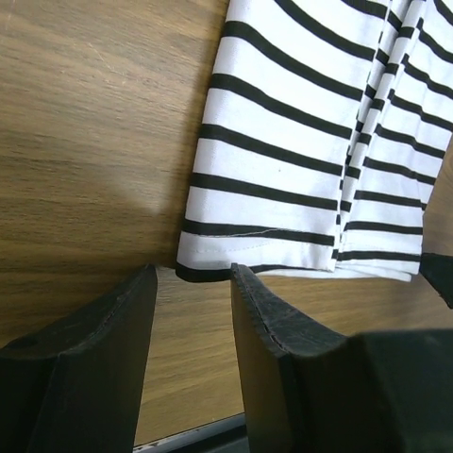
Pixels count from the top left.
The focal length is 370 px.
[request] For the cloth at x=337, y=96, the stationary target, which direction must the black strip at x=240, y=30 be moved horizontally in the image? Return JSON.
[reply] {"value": "right"}
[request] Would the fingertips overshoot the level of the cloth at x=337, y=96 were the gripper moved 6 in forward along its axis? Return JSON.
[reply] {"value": true}
